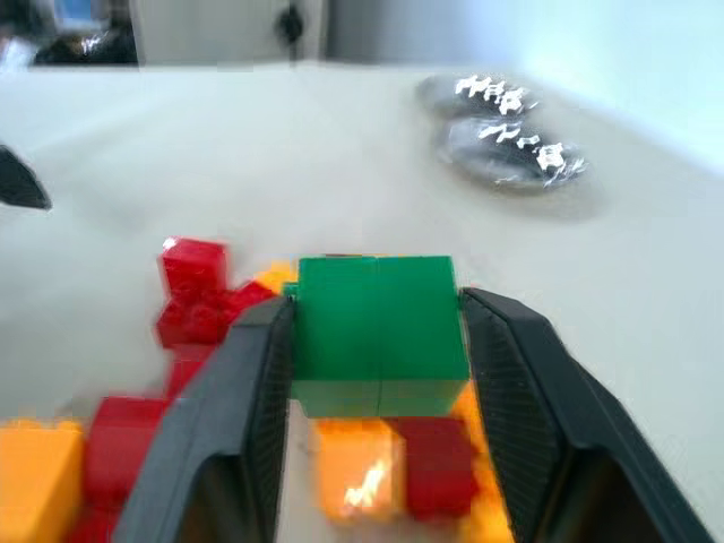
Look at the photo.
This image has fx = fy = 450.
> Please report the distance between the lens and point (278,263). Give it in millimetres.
That's 305mm.
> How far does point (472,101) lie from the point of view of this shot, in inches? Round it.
Around 23in.
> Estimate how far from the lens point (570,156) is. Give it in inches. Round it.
I'd estimate 18in.
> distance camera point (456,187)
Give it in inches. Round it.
I'd say 16in.
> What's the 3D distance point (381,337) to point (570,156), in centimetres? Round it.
Approximately 44cm.
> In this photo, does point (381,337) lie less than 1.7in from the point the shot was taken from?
no
